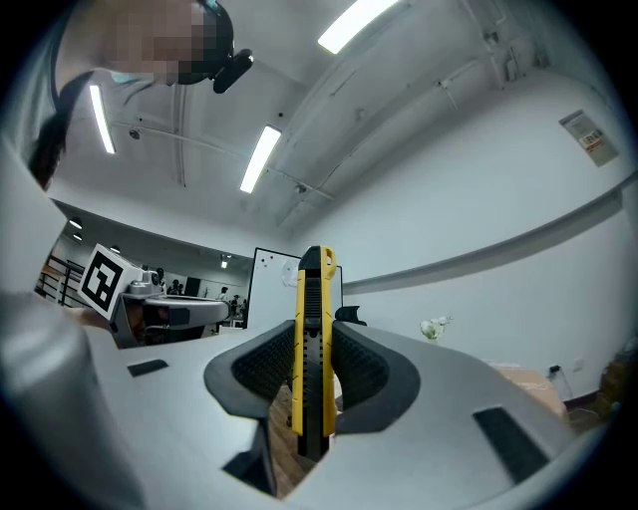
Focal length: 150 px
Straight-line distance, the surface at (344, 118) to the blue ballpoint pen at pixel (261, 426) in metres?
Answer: I can't spot any blue ballpoint pen.
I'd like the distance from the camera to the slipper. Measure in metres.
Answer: I don't see the slipper anywhere in the frame.
